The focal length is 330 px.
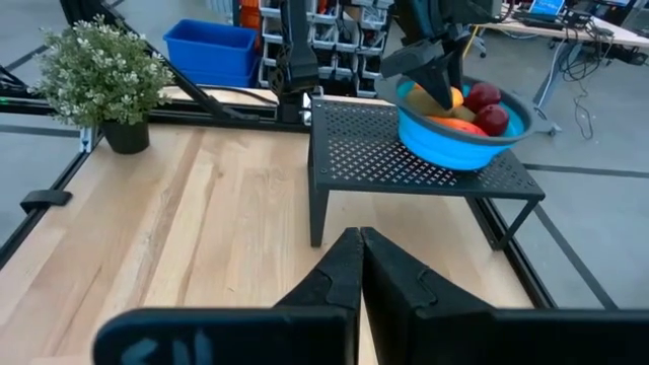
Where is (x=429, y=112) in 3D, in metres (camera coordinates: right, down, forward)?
(0.145, -0.101, 0.458)

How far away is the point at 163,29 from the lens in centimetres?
307.2

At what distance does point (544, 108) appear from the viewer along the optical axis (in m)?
3.129

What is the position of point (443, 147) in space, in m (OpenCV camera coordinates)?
(0.150, -0.047, 0.417)

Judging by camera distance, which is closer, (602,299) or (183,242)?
(183,242)

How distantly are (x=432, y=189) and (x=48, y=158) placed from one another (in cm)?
211.6

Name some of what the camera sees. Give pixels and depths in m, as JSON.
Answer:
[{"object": "plant", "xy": [101, 70], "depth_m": 0.471}]

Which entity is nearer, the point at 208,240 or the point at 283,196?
the point at 208,240

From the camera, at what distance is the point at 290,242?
50.3cm

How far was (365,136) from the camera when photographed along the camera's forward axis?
0.503m

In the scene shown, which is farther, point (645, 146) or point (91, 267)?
point (645, 146)

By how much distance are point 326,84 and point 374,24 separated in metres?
0.503

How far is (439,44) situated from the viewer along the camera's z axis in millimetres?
379

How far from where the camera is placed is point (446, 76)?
16.07 inches

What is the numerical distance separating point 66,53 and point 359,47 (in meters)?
1.961

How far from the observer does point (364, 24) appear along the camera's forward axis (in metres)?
2.124

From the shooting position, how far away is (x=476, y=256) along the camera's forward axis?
531 millimetres

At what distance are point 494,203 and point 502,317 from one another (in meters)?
0.641
